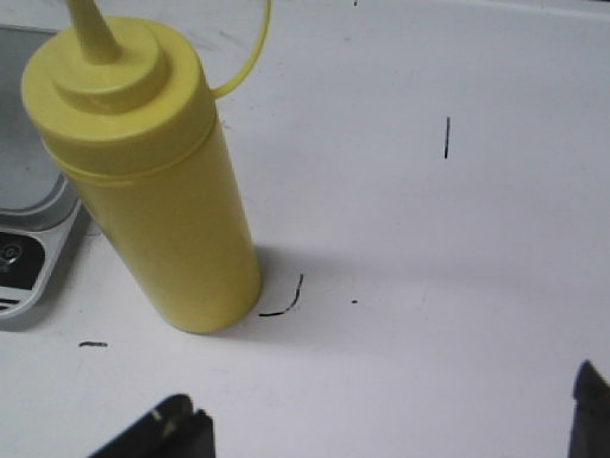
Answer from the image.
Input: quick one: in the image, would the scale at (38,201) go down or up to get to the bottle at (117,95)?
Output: up
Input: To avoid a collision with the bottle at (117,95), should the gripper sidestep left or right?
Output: right
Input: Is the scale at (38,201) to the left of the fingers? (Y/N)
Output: Y
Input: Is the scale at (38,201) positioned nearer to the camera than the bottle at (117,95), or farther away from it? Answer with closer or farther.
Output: farther
